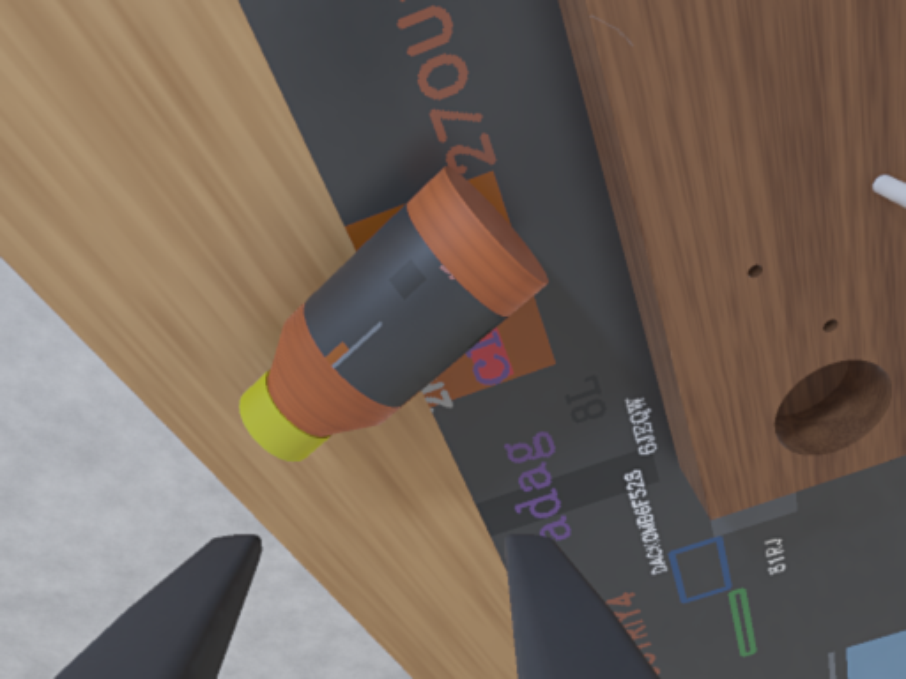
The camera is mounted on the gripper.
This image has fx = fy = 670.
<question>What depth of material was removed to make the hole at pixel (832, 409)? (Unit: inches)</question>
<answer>1</answer>
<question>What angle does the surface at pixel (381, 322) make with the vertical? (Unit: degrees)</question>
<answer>64</answer>
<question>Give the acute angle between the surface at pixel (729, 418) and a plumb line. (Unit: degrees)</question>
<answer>90</answer>
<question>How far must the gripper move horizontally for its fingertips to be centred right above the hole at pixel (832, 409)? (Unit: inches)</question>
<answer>7</answer>
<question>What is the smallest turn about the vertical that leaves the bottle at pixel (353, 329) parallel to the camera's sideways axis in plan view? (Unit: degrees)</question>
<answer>43</answer>
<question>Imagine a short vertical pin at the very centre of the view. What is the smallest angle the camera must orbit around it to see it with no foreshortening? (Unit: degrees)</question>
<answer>59</answer>
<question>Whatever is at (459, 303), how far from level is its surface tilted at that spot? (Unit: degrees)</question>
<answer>1</answer>
